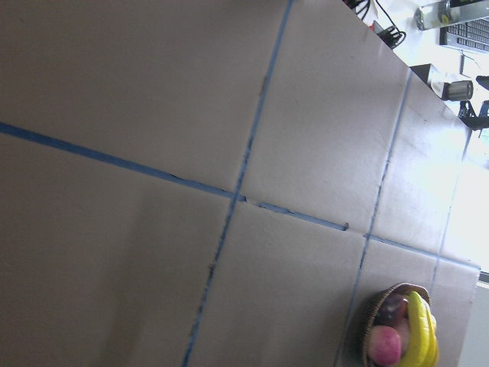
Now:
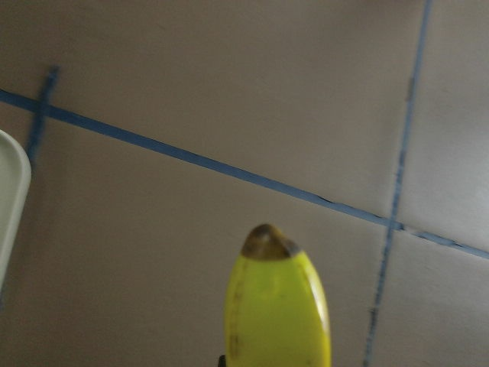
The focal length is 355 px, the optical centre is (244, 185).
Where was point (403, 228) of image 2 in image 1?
[246, 199]
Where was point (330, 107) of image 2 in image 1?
[185, 96]
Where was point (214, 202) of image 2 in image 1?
[67, 179]
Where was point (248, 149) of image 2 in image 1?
[102, 131]
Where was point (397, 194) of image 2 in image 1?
[242, 172]
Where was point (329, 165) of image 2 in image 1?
[182, 147]
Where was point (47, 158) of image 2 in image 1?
out of view
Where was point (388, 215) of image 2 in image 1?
[233, 190]
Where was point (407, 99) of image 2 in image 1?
[257, 92]
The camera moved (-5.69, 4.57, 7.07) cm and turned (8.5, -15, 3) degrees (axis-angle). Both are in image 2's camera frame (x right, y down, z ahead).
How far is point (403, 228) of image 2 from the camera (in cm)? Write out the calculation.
In image 1: (246, 199)
Lens distortion: small
Corrected for the turn = (246, 199) rotated by (-8.5, 15, -3) degrees = (345, 252)
Disparity in x = 345 - 403 = -58 px
Pixels from centre = 345 - 244 = 101 px
Depth = (focal length * move right - pixels from centre * move ahead) / disparity = (355 * (-5.69) - 101 * 7.07) / (-58) = (-2019.95 - 714.07) / (-58) = -2734.02 / (-58) = 47.1 cm
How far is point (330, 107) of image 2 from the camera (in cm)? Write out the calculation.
In image 1: (185, 96)
Lens distortion: small
Corrected for the turn = (185, 96) rotated by (-8.5, 15, -3) degrees = (276, 152)
Disparity in x = 276 - 330 = -54 px
Pixels from centre = 276 - 244 = 32 px
Depth = (focal length * move right - pixels from centre * move ahead) / disparity = (355 * (-5.69) - 32 * 7.07) / (-54) = (-2019.95 - 226.24) / (-54) = -2246.19 / (-54) = 41.6 cm
